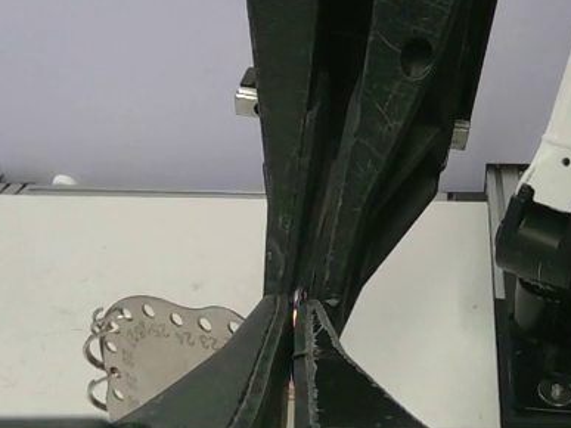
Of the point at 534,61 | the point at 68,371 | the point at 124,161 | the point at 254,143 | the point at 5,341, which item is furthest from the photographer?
the point at 124,161

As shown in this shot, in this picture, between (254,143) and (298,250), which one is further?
(254,143)

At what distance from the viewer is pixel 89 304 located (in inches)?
27.99

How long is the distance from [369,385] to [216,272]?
0.652 m

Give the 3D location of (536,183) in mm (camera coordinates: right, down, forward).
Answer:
(199, -24, 497)

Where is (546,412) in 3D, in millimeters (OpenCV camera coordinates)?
(215, 163, 509)

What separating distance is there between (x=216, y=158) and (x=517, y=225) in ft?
1.692

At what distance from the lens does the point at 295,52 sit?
0.512 ft

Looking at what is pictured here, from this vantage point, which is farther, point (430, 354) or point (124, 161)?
point (124, 161)

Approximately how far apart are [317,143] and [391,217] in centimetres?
3.5

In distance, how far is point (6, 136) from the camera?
994 millimetres

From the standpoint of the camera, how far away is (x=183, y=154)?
36.79 inches

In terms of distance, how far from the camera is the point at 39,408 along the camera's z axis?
0.591 m

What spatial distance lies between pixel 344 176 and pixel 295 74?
0.027m

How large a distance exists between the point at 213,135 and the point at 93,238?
0.217 m

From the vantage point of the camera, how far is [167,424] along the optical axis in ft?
0.252

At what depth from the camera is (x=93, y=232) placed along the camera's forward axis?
0.836 metres

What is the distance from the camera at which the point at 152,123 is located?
0.920 meters

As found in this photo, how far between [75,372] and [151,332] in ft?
1.639

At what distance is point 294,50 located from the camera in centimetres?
15.6

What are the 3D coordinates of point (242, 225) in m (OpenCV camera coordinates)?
(-0.053, 0.014, 0.807)

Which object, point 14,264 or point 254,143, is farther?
point 254,143

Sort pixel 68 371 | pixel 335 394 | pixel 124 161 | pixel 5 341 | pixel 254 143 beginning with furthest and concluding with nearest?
pixel 124 161 → pixel 254 143 → pixel 5 341 → pixel 68 371 → pixel 335 394
